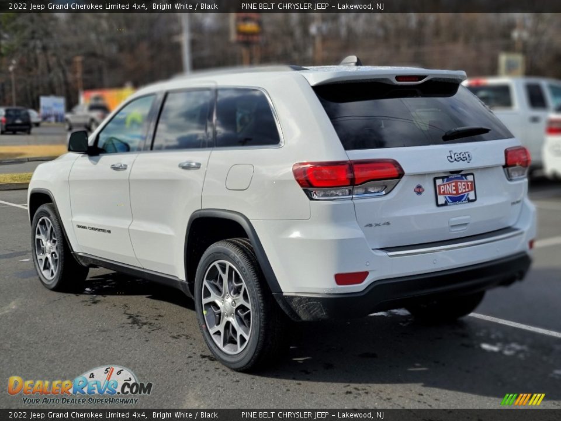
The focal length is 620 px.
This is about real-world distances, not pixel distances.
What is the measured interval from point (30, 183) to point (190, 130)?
3.85ft

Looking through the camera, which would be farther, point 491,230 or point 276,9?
point 276,9

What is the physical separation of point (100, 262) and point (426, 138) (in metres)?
2.45

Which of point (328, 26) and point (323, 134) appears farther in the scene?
point (328, 26)

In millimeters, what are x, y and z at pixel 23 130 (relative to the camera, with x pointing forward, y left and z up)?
(3979, 1635, 512)

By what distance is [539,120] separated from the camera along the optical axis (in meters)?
12.3

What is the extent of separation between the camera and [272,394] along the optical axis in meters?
3.35

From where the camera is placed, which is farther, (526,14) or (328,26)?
(526,14)

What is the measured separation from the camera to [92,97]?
4941 millimetres

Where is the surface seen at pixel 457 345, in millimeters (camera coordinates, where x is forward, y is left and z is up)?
(4266, -1211, -919)

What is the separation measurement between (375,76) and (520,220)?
4.49 ft

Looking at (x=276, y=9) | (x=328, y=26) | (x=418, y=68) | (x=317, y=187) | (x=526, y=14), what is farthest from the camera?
(x=526, y=14)

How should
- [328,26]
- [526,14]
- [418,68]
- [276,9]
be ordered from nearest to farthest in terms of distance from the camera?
1. [418,68]
2. [276,9]
3. [328,26]
4. [526,14]

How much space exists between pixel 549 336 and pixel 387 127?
2.19 meters

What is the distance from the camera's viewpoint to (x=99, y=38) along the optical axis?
4758 millimetres

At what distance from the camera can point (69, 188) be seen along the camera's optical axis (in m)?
4.43

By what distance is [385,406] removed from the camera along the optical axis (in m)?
3.28

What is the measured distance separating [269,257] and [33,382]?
1411 mm

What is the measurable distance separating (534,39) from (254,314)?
49313mm

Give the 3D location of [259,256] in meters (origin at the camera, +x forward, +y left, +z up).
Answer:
(3.34, 0.11, -0.25)

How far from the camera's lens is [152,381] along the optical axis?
339cm

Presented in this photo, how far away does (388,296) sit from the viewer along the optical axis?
3.26 meters

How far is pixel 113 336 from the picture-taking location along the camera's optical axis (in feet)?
12.8
